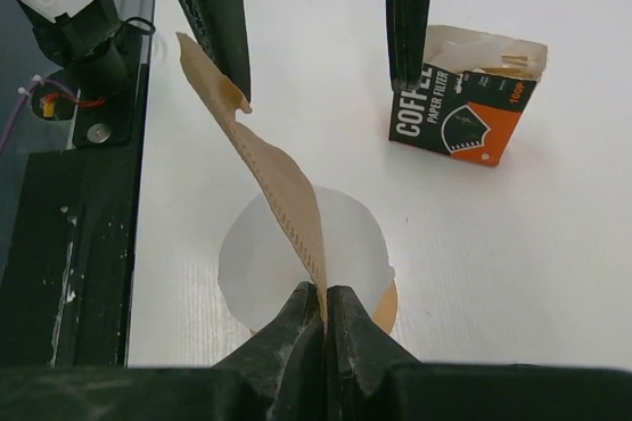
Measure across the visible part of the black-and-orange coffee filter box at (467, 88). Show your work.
True size ~ 13.4 cm
Edges: (448, 155), (483, 33)
Size in the image = sqrt((483 - 448)**2 + (155 - 33)**2) = 127 px
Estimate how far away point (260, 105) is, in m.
0.572
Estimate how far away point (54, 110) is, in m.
0.567
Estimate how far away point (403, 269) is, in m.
0.472
